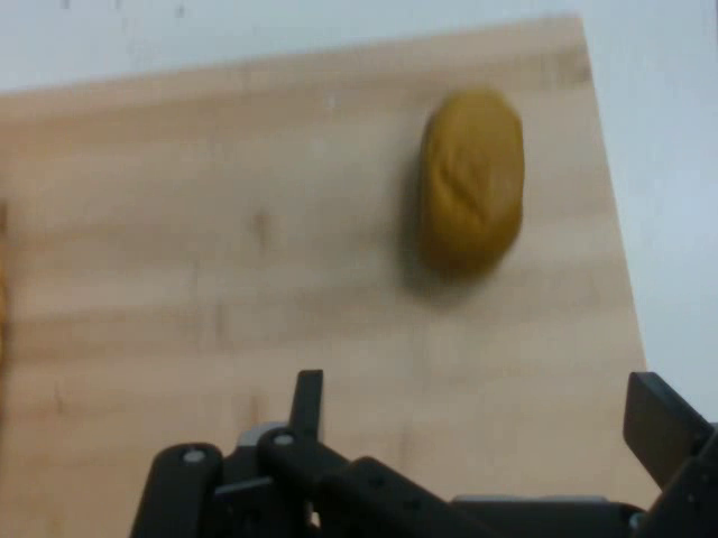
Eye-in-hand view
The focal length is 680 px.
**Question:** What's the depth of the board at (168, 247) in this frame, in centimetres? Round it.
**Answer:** 38 centimetres

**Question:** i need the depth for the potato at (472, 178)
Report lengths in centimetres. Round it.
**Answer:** 33 centimetres

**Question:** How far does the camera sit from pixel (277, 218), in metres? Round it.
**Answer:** 0.38 metres

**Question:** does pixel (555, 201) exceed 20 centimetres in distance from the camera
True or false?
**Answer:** true

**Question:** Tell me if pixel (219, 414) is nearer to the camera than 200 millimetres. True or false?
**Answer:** false

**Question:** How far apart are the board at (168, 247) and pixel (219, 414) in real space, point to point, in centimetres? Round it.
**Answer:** 10 centimetres

